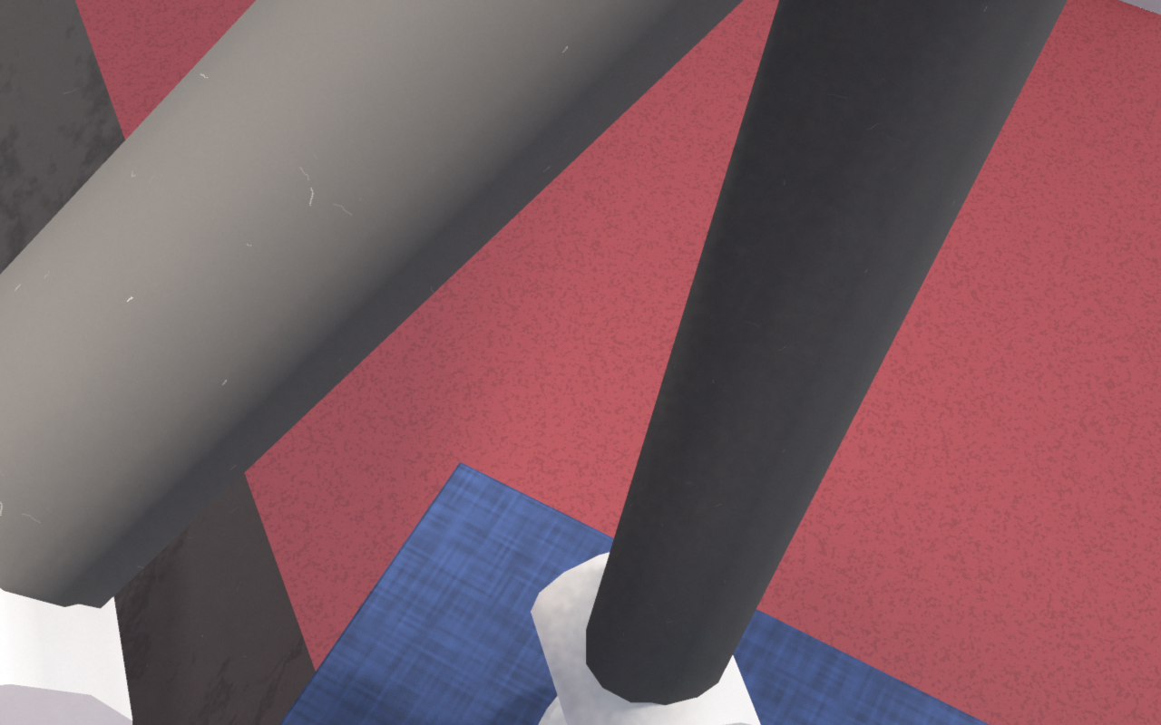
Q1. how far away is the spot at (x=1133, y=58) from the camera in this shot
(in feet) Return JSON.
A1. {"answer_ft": 8}

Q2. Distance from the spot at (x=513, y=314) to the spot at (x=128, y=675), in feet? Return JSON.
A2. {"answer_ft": 3}

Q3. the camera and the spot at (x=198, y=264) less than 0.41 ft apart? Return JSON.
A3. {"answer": false}

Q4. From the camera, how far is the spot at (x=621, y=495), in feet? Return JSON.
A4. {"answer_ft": 6}

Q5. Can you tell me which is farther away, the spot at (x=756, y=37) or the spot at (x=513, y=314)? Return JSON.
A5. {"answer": "spot at (x=756, y=37)"}

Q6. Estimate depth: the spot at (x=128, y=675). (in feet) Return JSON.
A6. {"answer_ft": 3}

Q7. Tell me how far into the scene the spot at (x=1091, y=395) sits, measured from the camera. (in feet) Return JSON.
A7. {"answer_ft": 6}

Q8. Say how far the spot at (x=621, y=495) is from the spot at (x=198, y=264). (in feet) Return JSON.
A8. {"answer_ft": 5}

